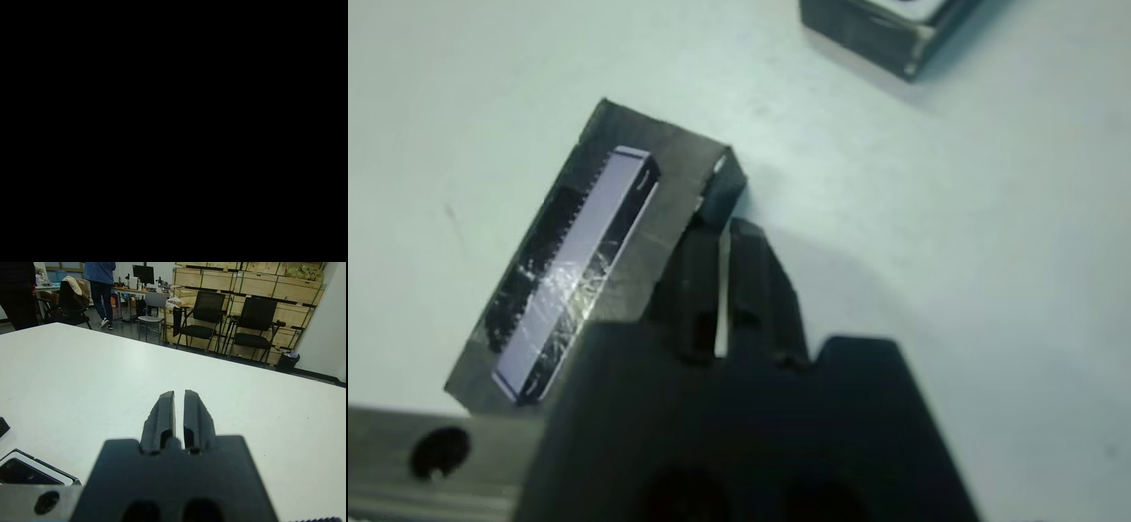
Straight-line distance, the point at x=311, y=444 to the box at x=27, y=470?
The straight-line distance between the point at x=311, y=444 and the box at x=27, y=470 is 43.3 centimetres.
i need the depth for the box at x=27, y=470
The camera's distance to the box at x=27, y=470 comes out to 18.6 centimetres.
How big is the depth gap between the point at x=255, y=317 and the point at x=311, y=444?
Subtracting the depth of the point at x=311, y=444 from that of the point at x=255, y=317 gives 186.0 centimetres.
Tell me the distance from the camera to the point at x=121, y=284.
The camera sees the point at x=121, y=284 at a depth of 360.6 centimetres.
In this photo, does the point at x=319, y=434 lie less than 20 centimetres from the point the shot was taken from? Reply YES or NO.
NO
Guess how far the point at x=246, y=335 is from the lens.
The distance from the camera to the point at x=246, y=335 is 219.2 centimetres.
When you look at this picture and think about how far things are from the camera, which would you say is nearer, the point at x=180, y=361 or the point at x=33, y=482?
Looking at the point at x=180, y=361 and the point at x=33, y=482, the camera sits closer to the point at x=33, y=482.
